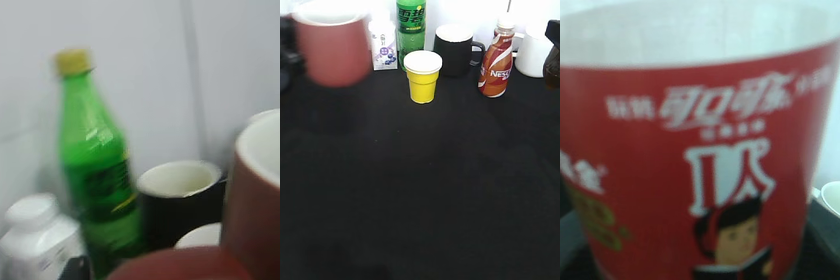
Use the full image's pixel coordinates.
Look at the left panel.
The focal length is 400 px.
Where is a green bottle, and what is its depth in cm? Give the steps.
Location: (95, 171)
Edges: (65, 173), (129, 155)
Apparent size = √((129 − 65)² + (173 − 155)²) = 66 px
True size ≈ 5.6 cm
Distance from the camera = focal length × true size ÷ apparent size = 400 × 5.6 ÷ 66 = 33.9 cm
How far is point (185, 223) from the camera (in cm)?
38.8
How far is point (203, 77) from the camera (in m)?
0.54
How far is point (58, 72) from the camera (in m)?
0.32
